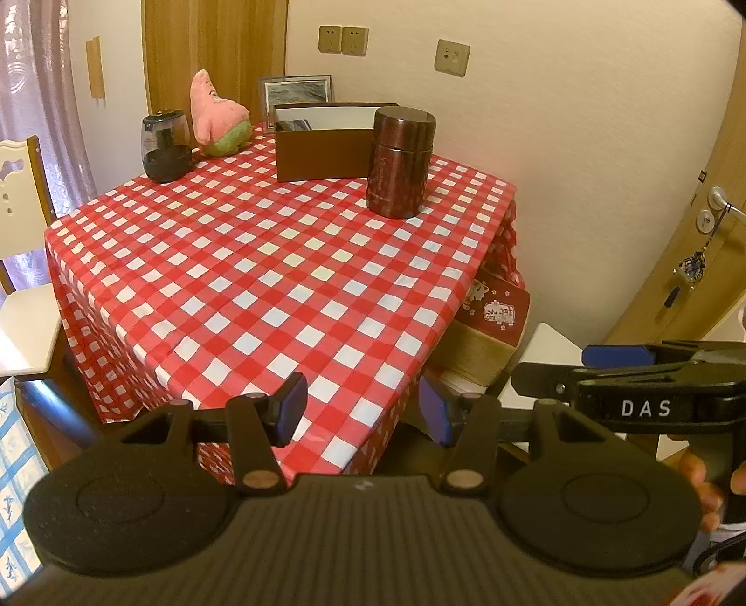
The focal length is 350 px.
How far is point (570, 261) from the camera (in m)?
0.869
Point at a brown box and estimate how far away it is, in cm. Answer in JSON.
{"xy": [338, 144], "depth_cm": 67.9}
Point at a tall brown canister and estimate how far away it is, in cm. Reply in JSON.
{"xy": [402, 131], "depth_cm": 52.5}
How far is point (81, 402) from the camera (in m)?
0.911
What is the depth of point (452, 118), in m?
0.824
